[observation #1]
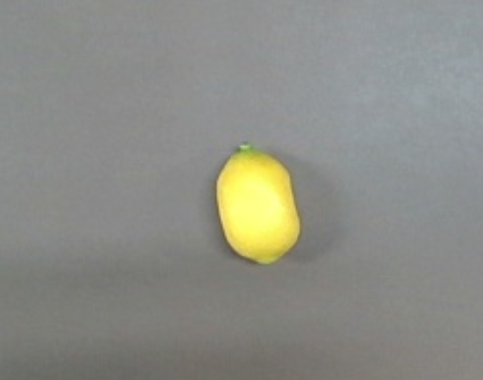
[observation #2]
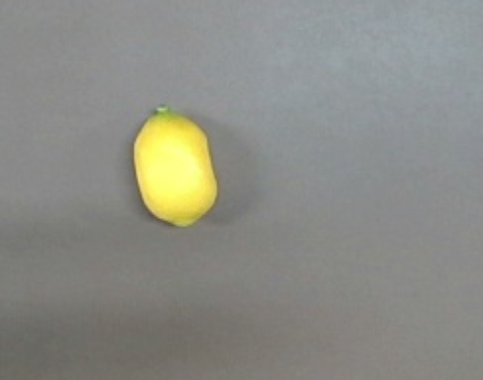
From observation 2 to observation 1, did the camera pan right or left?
Left.

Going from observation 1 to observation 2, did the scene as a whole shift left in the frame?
Yes.

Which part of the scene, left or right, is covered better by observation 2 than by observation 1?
Right.

